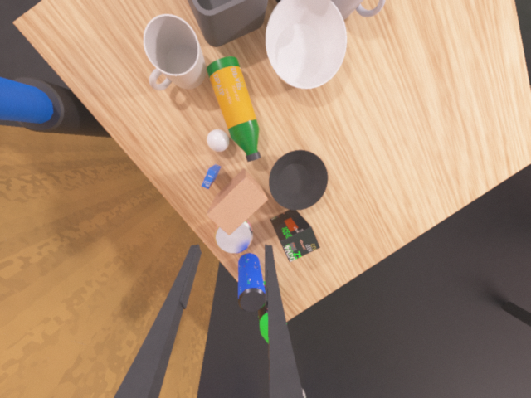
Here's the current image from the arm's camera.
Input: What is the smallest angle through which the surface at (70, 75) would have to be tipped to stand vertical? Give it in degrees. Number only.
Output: 90
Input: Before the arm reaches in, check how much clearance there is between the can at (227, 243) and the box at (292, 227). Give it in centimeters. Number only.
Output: 5
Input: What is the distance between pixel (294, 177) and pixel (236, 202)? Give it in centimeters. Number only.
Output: 19
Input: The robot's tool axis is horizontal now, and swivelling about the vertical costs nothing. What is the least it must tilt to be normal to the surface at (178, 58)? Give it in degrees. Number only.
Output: 90
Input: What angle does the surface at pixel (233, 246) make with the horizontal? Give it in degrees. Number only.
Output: 0
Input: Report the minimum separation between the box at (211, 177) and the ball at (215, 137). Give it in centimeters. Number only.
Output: 3
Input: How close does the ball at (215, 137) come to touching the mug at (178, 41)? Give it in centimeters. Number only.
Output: 8
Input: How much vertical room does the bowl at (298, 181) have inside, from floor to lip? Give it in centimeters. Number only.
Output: 3
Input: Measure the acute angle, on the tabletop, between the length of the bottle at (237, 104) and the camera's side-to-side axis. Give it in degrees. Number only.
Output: 72
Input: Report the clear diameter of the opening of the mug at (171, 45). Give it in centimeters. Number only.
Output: 8
